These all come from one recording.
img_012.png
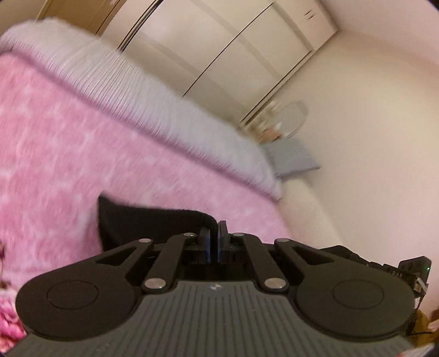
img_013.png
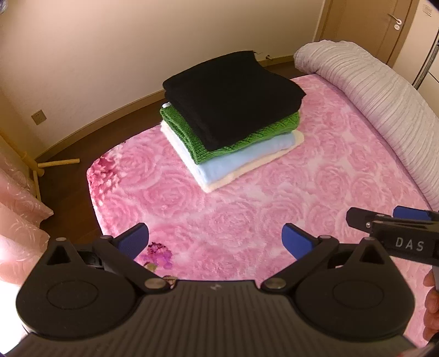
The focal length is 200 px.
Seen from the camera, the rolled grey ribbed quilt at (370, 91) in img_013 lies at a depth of 56 centimeters.
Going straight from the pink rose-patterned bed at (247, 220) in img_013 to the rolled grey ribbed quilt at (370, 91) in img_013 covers 68 centimeters.
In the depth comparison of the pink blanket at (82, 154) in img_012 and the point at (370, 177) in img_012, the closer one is the pink blanket at (82, 154) in img_012.
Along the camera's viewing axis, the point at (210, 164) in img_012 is 109 centimeters out.
